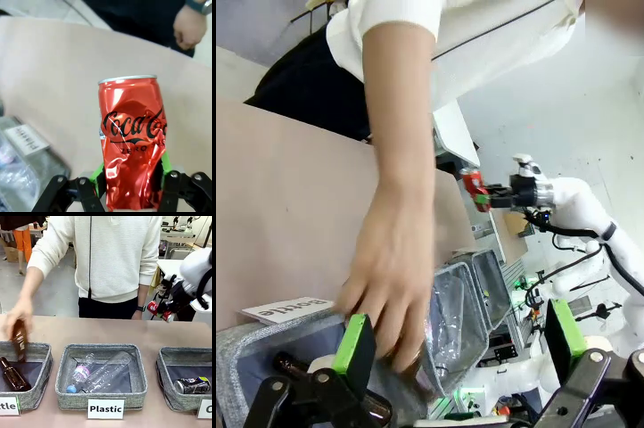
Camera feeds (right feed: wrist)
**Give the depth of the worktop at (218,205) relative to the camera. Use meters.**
The camera is 0.335 meters from the worktop at (218,205).

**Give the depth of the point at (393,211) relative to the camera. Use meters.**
The camera is 0.307 meters from the point at (393,211).

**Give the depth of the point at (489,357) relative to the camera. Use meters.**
The camera is 2.076 meters from the point at (489,357).

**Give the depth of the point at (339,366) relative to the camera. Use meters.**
The camera is 0.097 meters from the point at (339,366).

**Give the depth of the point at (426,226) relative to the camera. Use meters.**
The camera is 0.322 meters from the point at (426,226).

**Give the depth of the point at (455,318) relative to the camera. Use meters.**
The camera is 0.753 meters from the point at (455,318).

